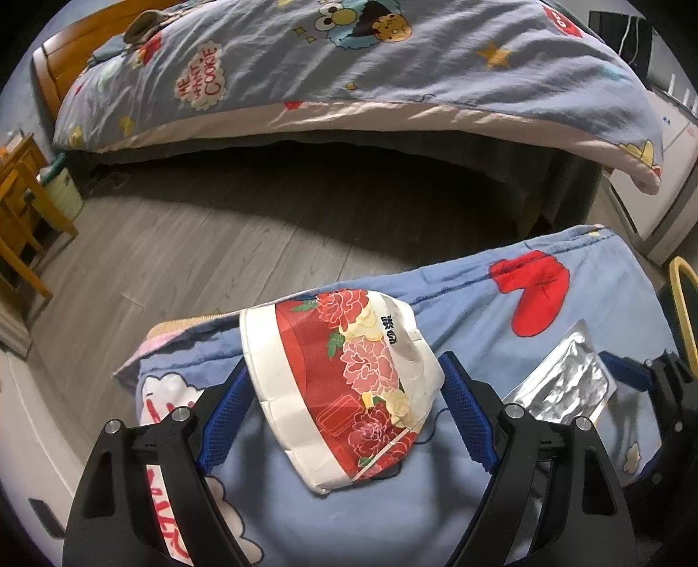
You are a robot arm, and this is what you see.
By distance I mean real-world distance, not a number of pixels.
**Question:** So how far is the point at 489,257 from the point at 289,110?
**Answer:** 39 centimeters

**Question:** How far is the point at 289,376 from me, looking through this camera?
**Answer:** 11 centimeters

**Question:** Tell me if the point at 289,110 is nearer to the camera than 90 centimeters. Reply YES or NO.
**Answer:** YES

